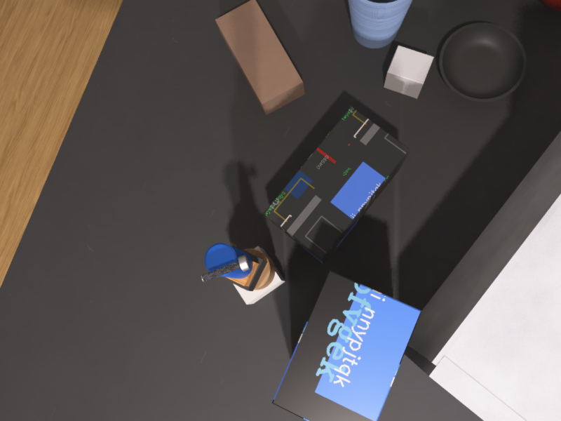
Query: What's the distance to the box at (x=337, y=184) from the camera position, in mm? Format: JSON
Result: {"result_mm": 431}
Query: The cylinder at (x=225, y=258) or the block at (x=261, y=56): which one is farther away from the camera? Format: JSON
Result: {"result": "block"}
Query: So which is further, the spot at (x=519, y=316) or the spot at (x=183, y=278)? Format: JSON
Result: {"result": "spot at (x=183, y=278)"}
